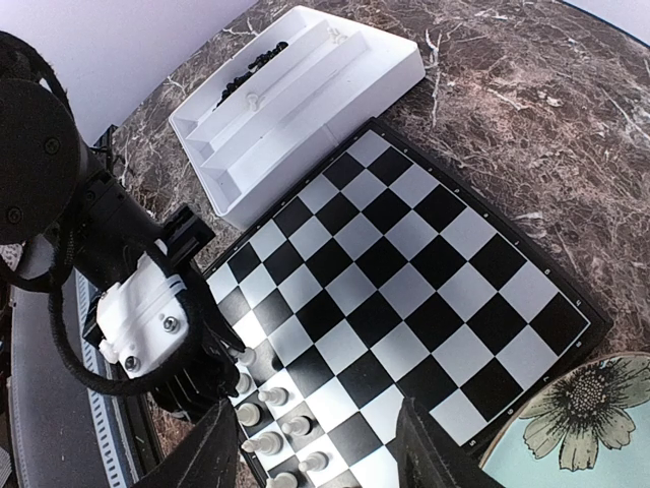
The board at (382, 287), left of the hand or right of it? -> right
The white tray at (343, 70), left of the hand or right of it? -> right
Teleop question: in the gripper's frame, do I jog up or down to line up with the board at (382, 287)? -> down
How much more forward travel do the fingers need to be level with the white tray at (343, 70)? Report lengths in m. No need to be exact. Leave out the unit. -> 0.39
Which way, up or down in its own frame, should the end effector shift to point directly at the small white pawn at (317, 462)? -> down
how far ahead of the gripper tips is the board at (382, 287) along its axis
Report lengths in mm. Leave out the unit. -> 157
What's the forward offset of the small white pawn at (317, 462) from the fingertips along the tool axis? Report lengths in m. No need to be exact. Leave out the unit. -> 0.07
